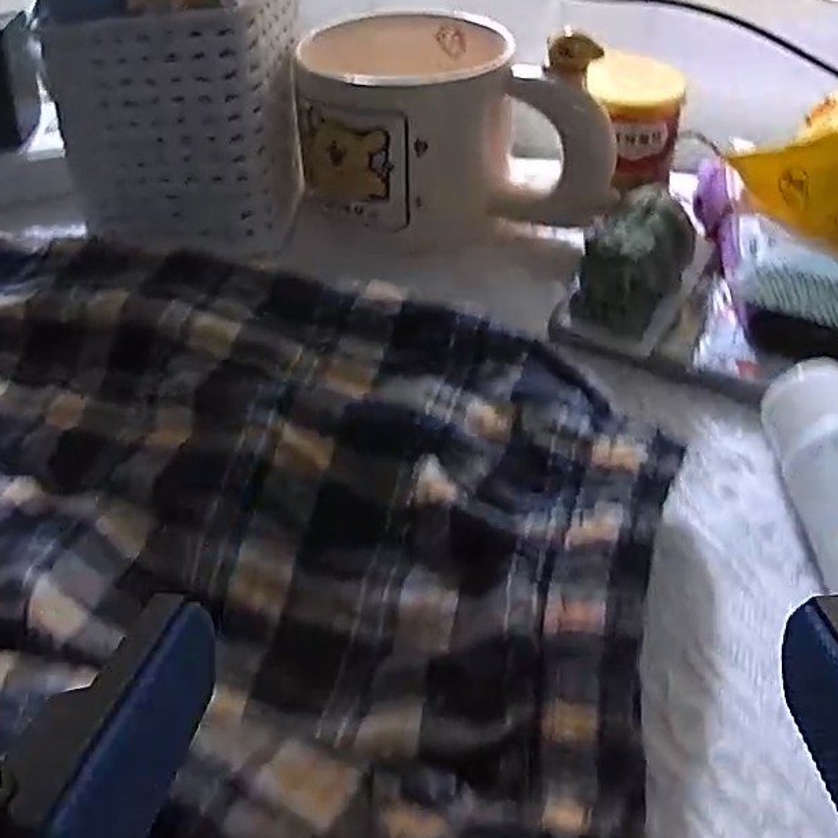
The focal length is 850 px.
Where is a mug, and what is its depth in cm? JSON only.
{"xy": [404, 103], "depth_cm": 31.3}
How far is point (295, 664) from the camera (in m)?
0.20
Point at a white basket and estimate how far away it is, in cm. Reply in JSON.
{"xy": [175, 110], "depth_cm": 30.1}
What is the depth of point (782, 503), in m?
0.26
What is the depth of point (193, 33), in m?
0.28
